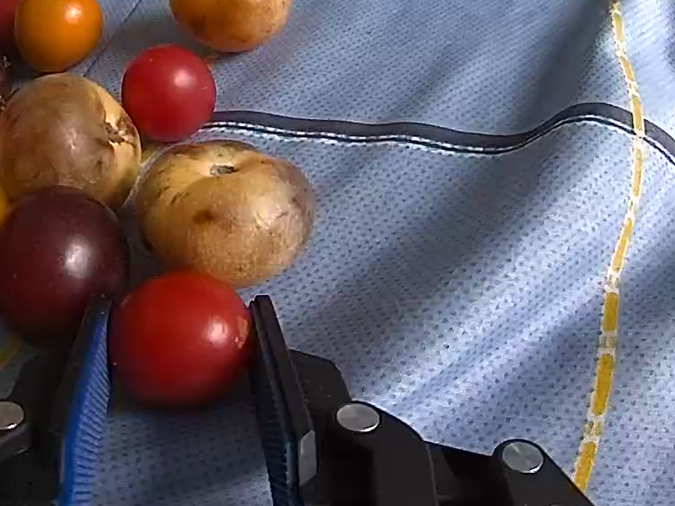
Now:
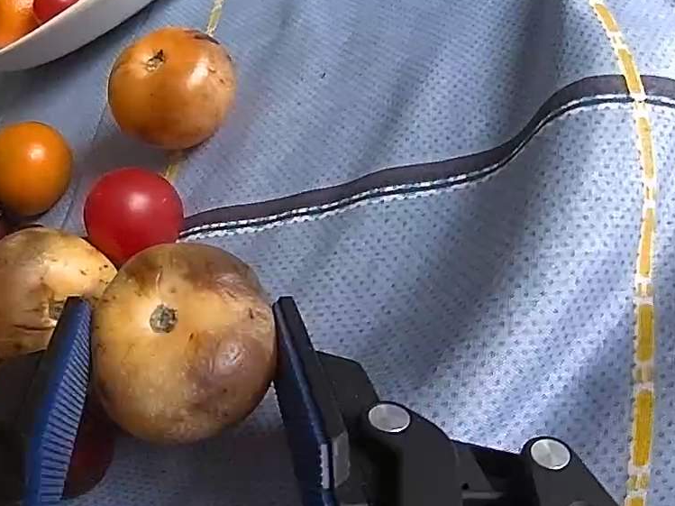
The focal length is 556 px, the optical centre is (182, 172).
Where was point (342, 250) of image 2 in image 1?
[364, 176]
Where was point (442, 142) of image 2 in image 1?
[468, 118]
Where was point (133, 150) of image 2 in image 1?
[176, 37]
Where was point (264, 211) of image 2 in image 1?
[293, 126]
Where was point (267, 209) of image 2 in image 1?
[296, 125]
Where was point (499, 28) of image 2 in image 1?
[532, 48]
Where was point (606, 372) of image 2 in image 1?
[576, 334]
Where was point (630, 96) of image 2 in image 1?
[633, 130]
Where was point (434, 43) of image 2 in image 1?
[475, 40]
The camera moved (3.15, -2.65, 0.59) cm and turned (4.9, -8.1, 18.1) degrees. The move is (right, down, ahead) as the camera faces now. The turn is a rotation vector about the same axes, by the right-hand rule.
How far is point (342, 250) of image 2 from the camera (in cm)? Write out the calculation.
Match in image 1: (364, 176)
Lens distortion: too large to triangulate
Estimated depth: about 14.0 cm
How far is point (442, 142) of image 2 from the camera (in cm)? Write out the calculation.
Match in image 1: (468, 118)
Lens distortion: too large to triangulate
Estimated depth: about 13.9 cm
